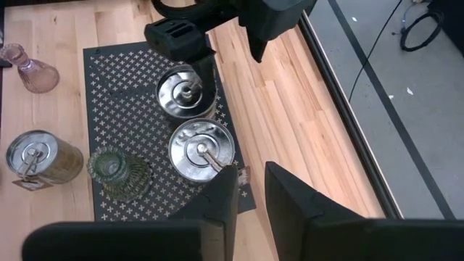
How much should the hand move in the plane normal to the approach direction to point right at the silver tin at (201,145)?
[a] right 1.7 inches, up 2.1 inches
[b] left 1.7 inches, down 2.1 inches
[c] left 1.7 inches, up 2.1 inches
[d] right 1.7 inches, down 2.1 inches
b
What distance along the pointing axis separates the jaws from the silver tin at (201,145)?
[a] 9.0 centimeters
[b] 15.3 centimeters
b
